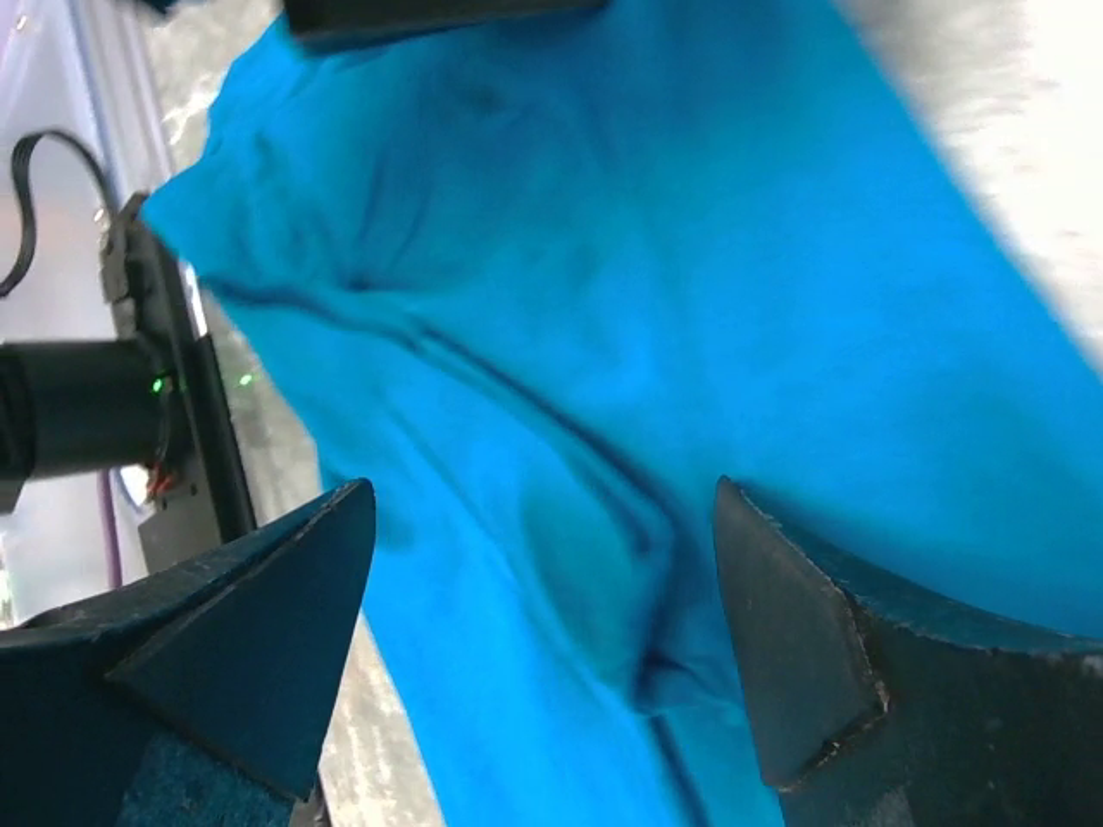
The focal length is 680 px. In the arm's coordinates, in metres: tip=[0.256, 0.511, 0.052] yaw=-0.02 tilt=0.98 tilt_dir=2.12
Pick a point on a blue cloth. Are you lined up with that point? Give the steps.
Blue cloth: pixel (560, 271)
Going straight down, the gripper lands at: (611, 476)
Error right in the image ≈ -0.018 m
Error up in the image ≈ 0.052 m
Image right, in the arm's axes = (cos(yaw), sin(yaw)) = (cos(-0.02), sin(-0.02)) = (1.000, -0.020)
Image up, in the arm's axes = (-sin(yaw), cos(yaw)) = (0.020, 1.000)
Move = error right * image right + error up * image up = -0.018 * (1.000, -0.020) + 0.052 * (0.020, 1.000) = (-0.017, 0.052) m
New position = tip + move = (0.256, 0.511) + (-0.017, 0.052) = (0.239, 0.563) m
Length of the move = sqrt((-0.017)^2 + 0.052^2) = 0.055 m
Lined up (within 0.02 m)? 0.055 >= 0.02, so no
